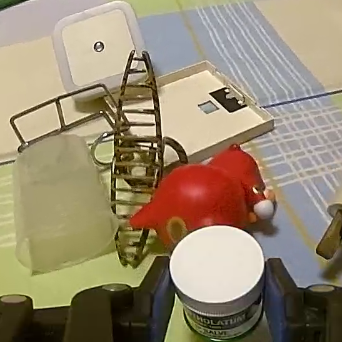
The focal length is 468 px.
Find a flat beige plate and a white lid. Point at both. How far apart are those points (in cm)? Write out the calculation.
Flat beige plate: at (207, 115), depth ≈ 32.0 cm
White lid: at (217, 278), depth ≈ 13.8 cm
Offset across the image ≈ 6.4 cm
Depth offset = 32.0 - 13.8 = 18.2 cm
Straight-line distance = √(offset across the image² + depth offset²) = √(6.4² + 18.2²) = 19.3 cm
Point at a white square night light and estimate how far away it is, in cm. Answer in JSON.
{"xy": [95, 53], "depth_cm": 31.5}
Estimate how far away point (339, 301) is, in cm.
9.8
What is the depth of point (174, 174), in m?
0.221
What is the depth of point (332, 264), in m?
0.227
